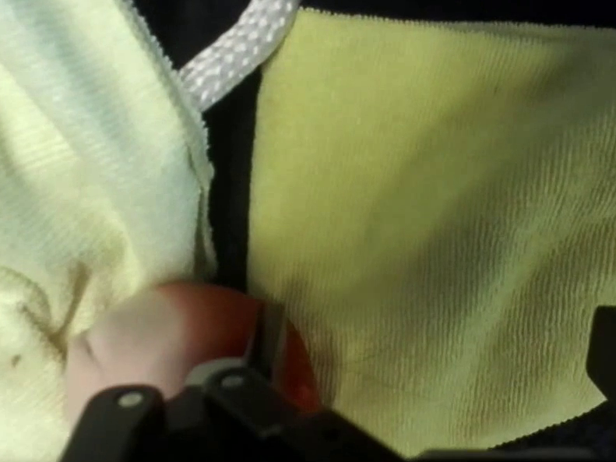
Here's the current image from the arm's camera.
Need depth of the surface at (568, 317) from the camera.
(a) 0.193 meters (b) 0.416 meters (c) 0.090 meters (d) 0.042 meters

(a) 0.193 meters

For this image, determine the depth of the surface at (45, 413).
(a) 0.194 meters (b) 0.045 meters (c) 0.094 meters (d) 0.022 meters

(a) 0.194 meters

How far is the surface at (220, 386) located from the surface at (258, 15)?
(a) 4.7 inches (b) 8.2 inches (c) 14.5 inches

(a) 4.7 inches

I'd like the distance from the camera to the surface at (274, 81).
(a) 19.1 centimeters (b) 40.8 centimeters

(a) 19.1 centimeters

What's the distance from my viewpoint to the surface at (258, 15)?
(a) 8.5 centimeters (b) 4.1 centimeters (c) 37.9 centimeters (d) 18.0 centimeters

(d) 18.0 centimeters

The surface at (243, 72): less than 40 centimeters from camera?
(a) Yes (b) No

(a) Yes

